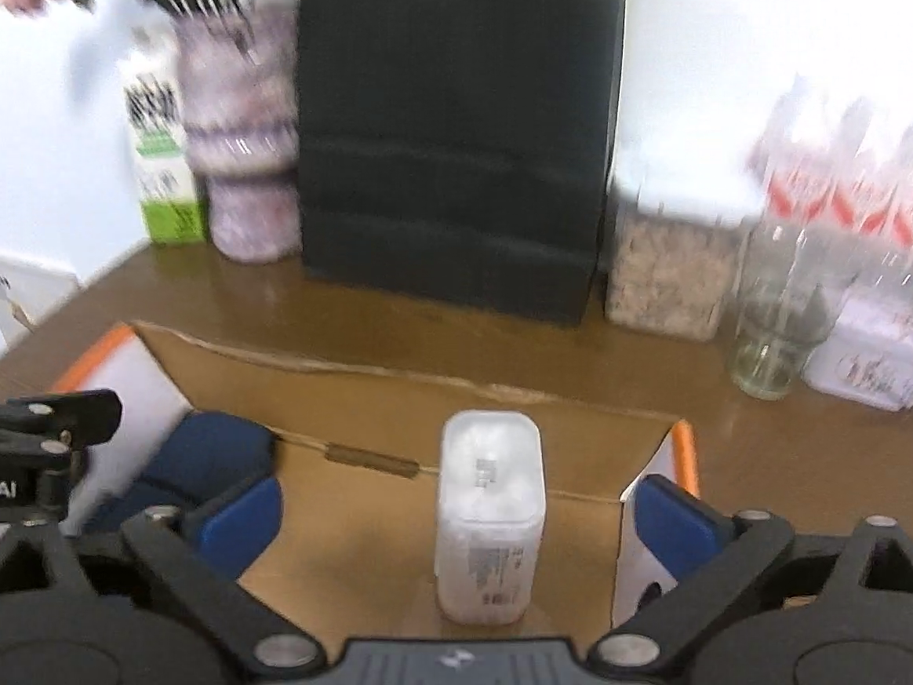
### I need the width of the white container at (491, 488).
42 mm

